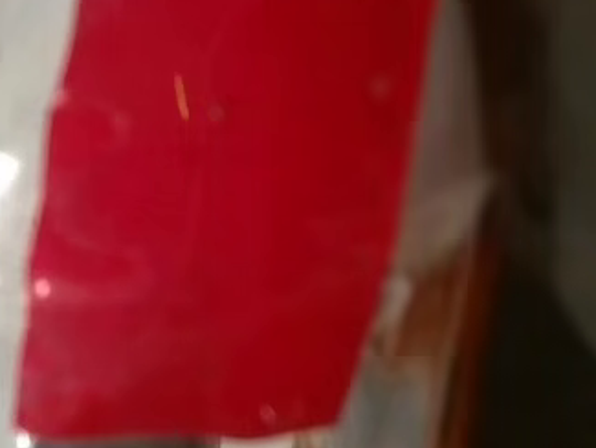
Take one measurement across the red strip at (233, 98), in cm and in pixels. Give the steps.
True size ≈ 5.5 cm
Edge pixels: (67, 69), (412, 129)
Size in the image = sqrt((412 - 67)^2 + (129 - 69)^2) = 350 px
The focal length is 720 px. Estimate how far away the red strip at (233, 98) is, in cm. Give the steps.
Depth = focal length * true size / size in the image = 720 * 5.5 / 350 = 11.3 cm
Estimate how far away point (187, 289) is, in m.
0.095
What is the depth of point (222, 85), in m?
0.104
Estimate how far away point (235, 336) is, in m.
0.092
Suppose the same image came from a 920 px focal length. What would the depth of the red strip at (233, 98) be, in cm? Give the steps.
Depth = focal length * true size / size in the image = 920 * 5.5 / 350 = 14.5 cm
